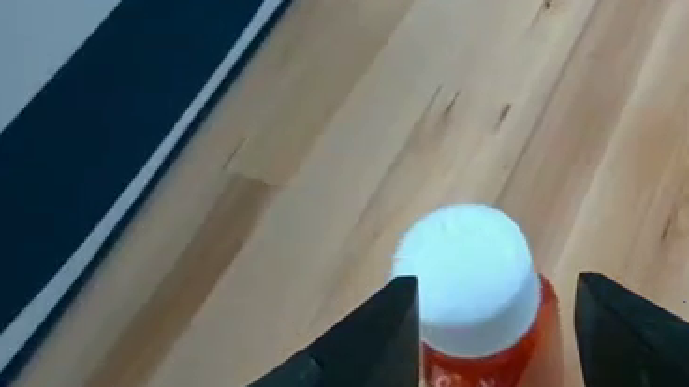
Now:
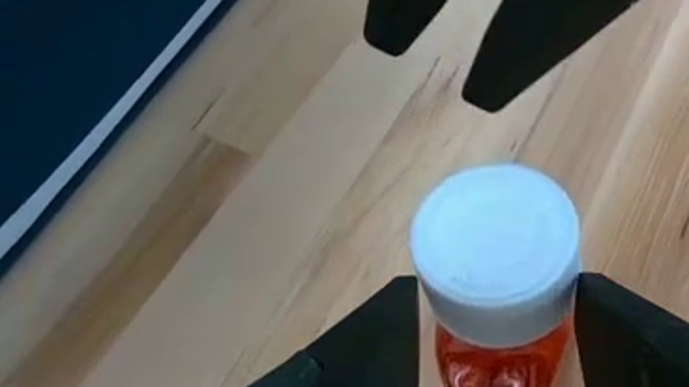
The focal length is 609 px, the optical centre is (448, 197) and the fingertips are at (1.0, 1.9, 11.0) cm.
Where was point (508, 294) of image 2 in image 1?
[479, 310]
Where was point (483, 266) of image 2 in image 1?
[461, 286]
